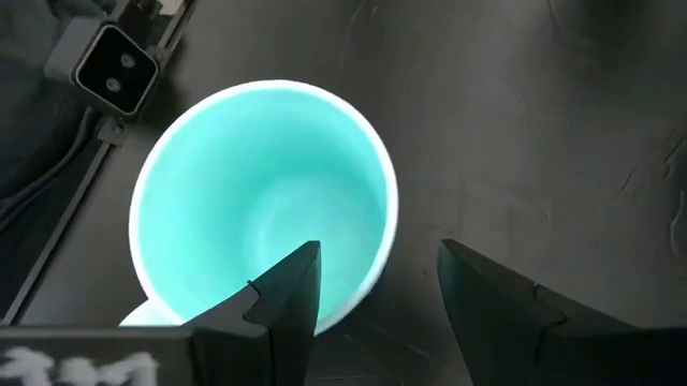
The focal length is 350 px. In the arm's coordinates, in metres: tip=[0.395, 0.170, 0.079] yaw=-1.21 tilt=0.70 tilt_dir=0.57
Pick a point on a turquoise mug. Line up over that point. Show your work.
Turquoise mug: pixel (268, 177)
Where the gripper would land: (390, 278)
Gap right in the image: about -0.056 m
Gap up in the image: about 0.045 m
Image right, in the arm's axes = (cos(yaw), sin(yaw)) = (cos(-1.21), sin(-1.21)) = (0.353, -0.936)
Image up, in the arm's axes = (-sin(yaw), cos(yaw)) = (0.936, 0.353)
Move = gap right * image right + gap up * image up = -0.056 * (0.353, -0.936) + 0.045 * (0.936, 0.353) = (0.022, 0.068) m
Target = tip + move = (0.395, 0.170) + (0.022, 0.068) = (0.417, 0.238) m
Distance to move = sqrt(0.022^2 + 0.068^2) = 0.071 m
Already lined up (within 0.02 m)? 0.071 >= 0.02, so no
